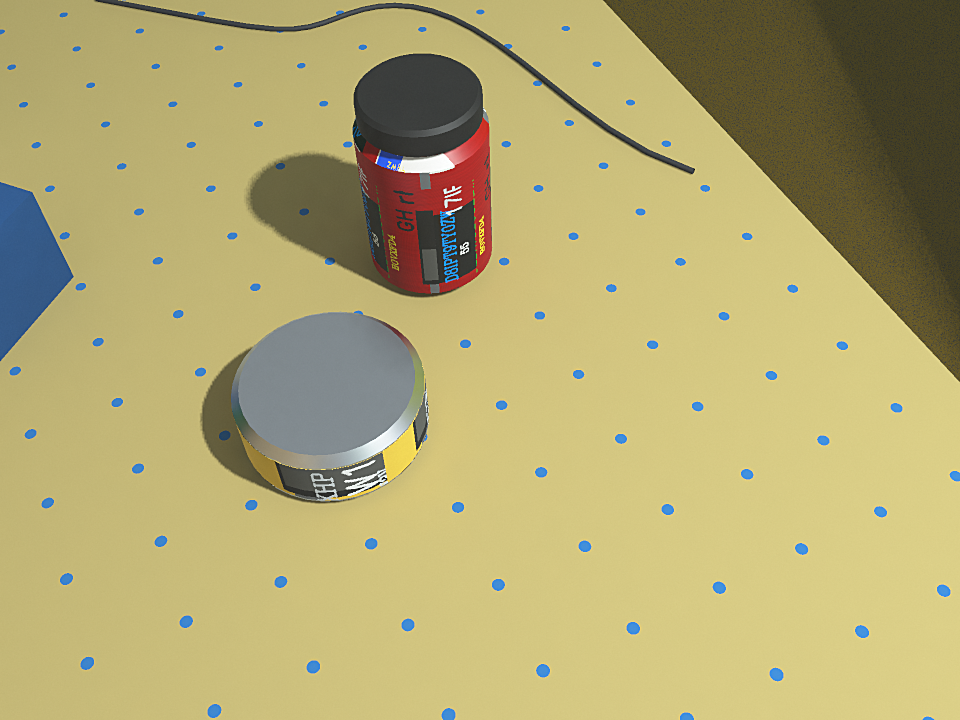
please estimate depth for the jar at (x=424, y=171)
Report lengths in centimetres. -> 46.6
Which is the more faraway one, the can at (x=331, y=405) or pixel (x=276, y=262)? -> pixel (x=276, y=262)
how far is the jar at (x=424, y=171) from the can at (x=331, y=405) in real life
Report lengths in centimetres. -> 11.0
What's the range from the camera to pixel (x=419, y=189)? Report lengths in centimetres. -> 47.4
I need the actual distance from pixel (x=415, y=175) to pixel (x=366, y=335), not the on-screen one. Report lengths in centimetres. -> 7.4
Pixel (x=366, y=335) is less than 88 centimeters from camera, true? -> Yes
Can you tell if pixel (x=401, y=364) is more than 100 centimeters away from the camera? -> No
